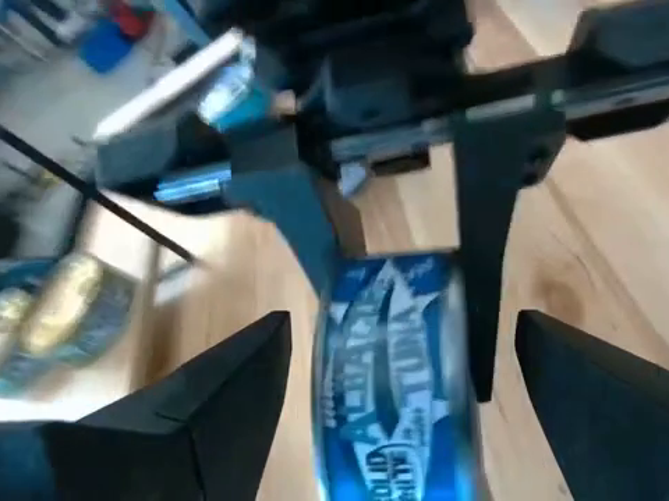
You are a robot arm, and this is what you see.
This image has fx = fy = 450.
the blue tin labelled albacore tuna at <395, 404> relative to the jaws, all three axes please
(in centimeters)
0.4 left / 1.0 down / 1.3 back
